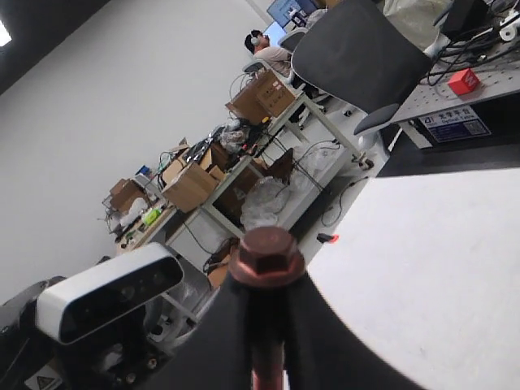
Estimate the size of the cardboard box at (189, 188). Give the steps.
True size ≈ 26.4 cm
Edge pixels: (176, 204), (205, 171)
Size in the image = √((205 - 176)² + (204 - 171)²) = 44 px
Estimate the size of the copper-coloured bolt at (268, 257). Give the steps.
True size ≈ 1.8 cm
Edge pixels: (235, 257), (302, 257)
Size in the image = 302 - 235 = 67 px
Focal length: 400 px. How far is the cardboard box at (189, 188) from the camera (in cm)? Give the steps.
Distance = focal length · true size / size in the image = 400 · 26.4 / 44 = 240.0 cm
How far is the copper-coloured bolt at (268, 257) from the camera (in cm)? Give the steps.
Distance = focal length · true size / size in the image = 400 · 1.8 / 67 = 10.7 cm
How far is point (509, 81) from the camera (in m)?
0.607
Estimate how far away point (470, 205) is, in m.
0.556
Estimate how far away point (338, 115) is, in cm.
351.9
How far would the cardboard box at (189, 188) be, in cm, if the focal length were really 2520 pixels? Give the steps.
Distance = focal length · true size / size in the image = 2520 · 26.4 / 44 = 1512.0 cm
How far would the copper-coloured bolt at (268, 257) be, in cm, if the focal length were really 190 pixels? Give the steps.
Distance = focal length · true size / size in the image = 190 · 1.8 / 67 = 5.1 cm
